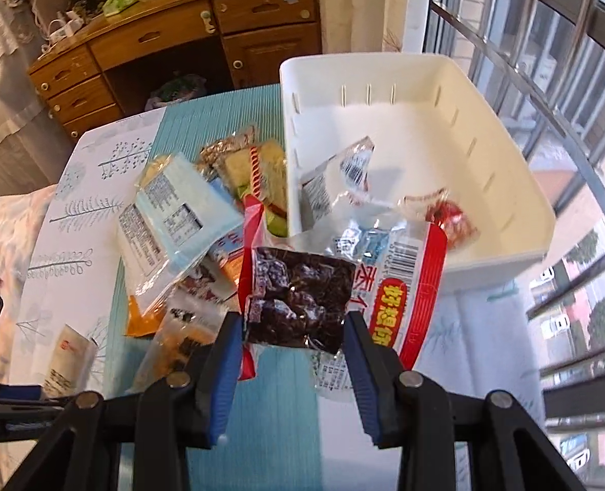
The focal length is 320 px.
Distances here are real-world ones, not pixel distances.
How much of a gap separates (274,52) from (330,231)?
3.479 ft

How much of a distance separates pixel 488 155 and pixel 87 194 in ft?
1.854

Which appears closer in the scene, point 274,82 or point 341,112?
point 341,112

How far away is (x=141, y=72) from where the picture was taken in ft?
3.744

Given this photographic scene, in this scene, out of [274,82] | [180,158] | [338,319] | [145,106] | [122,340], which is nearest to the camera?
[338,319]

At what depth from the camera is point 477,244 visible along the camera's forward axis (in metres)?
0.311

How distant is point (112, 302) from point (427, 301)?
0.333m

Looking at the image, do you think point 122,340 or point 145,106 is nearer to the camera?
point 122,340

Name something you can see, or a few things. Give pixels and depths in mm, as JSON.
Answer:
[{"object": "white bin", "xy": [486, 172], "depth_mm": 324}, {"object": "dark dried-fruit pouch", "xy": [300, 299], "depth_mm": 119}]

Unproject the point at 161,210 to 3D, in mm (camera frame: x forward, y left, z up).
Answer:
(294, 143, 35)

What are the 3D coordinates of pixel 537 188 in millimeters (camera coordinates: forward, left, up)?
(236, -227, 53)

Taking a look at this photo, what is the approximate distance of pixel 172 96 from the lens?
1.237 m

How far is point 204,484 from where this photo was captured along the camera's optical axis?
0.216 m

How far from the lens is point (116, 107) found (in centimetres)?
103.2

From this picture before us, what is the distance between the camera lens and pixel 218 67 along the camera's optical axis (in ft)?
4.218

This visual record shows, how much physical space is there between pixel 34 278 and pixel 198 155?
31.5cm

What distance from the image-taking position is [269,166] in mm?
313

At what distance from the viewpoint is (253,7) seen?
2.599 feet
